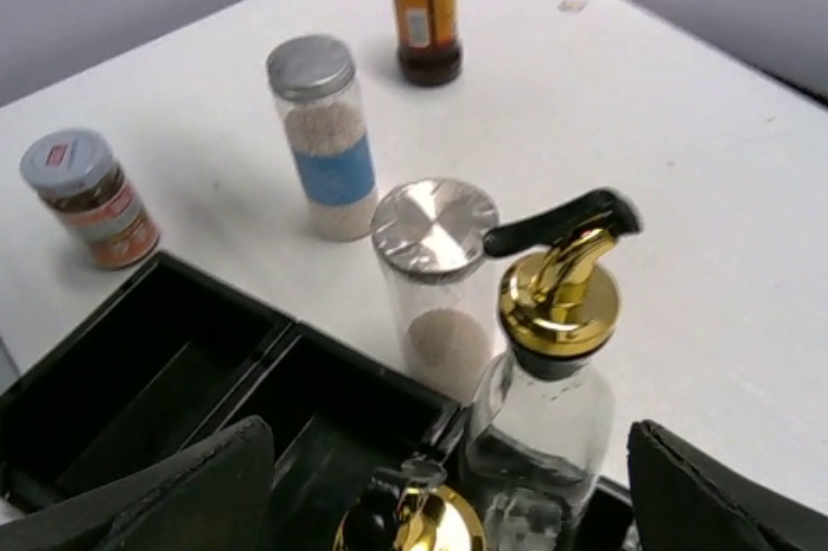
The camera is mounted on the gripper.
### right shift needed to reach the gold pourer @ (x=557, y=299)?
Yes.

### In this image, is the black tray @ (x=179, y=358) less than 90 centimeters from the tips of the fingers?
Yes.

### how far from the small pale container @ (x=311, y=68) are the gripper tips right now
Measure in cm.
36.9 centimeters.

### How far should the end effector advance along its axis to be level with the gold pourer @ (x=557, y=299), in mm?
49 millimeters.

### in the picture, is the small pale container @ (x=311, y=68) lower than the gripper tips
No.

